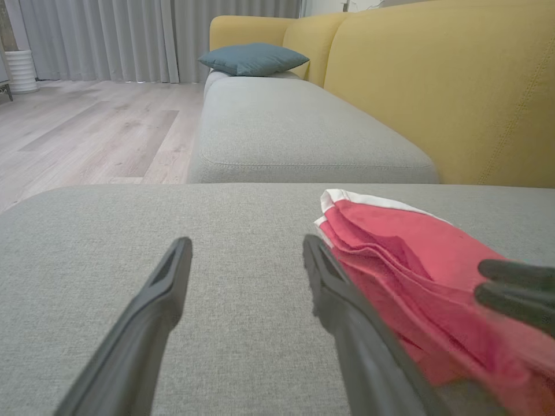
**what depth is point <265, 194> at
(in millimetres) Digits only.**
386

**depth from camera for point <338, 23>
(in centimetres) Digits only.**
146

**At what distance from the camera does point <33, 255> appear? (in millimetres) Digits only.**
242

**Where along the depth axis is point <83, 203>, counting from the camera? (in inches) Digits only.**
13

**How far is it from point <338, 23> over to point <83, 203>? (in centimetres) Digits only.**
154

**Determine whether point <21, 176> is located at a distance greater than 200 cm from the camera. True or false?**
false

